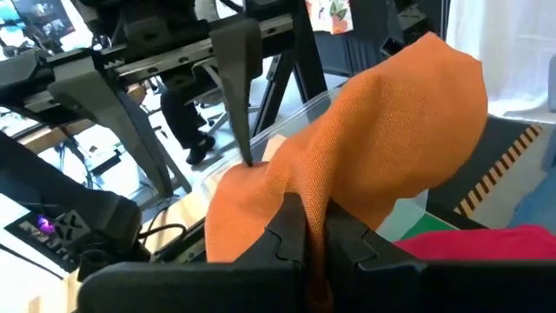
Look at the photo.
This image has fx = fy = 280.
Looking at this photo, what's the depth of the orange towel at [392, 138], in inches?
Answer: Around 4.3 in
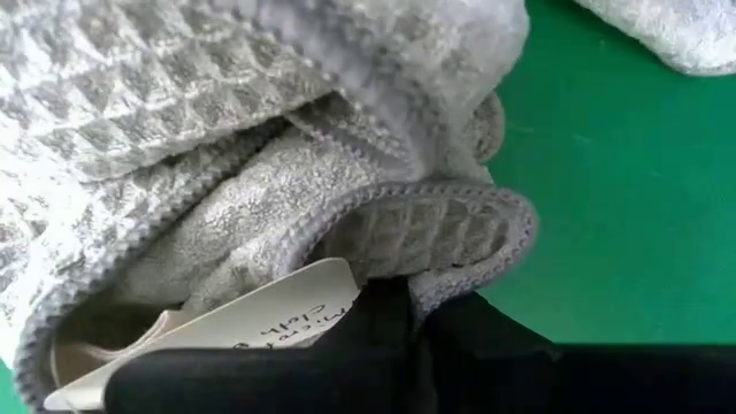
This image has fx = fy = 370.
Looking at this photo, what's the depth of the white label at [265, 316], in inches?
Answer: Around 3.4 in
